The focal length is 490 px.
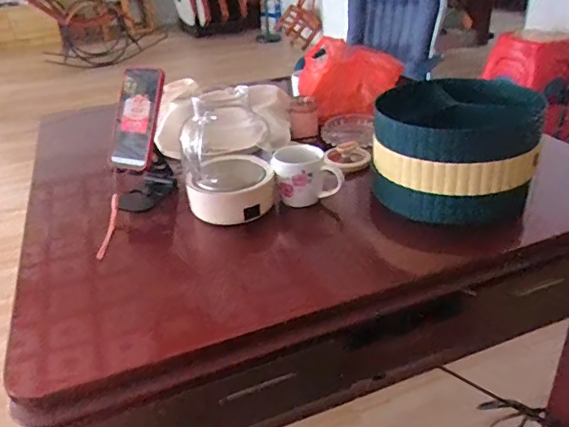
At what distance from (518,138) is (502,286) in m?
0.27

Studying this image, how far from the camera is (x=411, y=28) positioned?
2.19 meters

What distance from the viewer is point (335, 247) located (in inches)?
32.09

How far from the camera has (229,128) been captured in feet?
2.92

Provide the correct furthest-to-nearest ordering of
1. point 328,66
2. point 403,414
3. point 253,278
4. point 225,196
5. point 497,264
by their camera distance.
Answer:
1. point 403,414
2. point 328,66
3. point 253,278
4. point 225,196
5. point 497,264

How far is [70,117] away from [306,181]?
2.177 feet

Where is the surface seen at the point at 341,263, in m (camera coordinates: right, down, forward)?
(0.096, 0.084, 0.827)

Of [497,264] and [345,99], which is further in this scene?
[345,99]

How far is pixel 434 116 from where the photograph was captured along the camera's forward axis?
82.6 cm

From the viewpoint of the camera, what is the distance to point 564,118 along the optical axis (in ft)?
8.20

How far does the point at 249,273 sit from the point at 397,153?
31.3cm

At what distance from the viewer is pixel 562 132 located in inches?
96.31

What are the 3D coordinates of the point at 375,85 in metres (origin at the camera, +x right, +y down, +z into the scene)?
(0.190, -0.269, 1.035)

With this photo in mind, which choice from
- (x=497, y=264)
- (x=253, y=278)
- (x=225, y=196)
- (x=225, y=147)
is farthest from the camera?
(x=225, y=147)

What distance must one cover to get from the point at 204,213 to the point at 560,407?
776 mm

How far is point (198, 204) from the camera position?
0.75 meters

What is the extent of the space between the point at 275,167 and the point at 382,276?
254 millimetres

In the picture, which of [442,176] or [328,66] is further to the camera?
[328,66]

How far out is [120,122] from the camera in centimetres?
78.4

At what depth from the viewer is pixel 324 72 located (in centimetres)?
104.9

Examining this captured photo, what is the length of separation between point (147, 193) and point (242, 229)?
18.9cm

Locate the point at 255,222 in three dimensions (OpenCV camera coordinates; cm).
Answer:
(-4.6, 1.4, 79.3)
